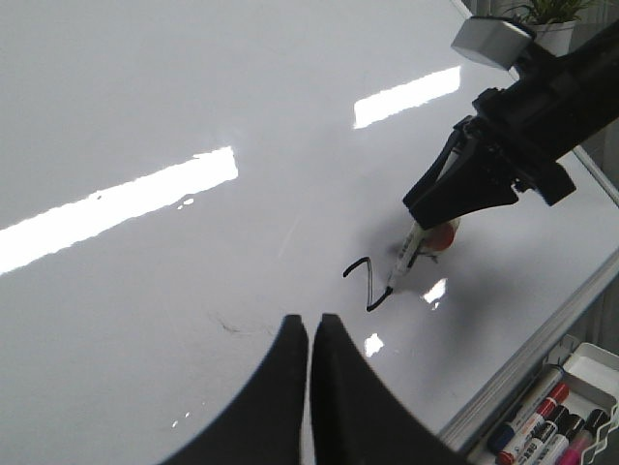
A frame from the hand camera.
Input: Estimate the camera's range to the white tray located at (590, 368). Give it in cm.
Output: It's roughly 67.1 cm from the lens.
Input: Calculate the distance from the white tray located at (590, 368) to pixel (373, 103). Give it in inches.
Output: It's about 19.7 in.
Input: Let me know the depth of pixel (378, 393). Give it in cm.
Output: About 7.9 cm from the camera.
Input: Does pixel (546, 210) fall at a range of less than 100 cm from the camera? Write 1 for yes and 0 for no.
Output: 1
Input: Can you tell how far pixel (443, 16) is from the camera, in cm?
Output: 60.9 cm from the camera.
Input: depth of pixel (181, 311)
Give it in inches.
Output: Looks like 12.2 in.
